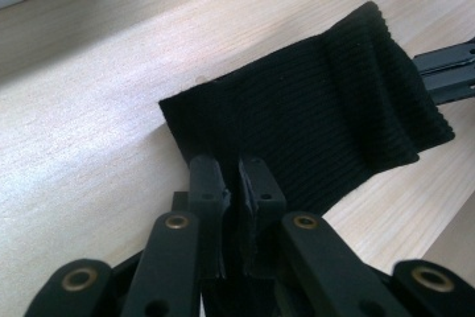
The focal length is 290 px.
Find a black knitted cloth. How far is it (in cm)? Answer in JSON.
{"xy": [325, 108], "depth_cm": 12.7}
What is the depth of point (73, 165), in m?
0.115
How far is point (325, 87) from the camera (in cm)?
12.9
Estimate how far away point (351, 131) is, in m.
0.132
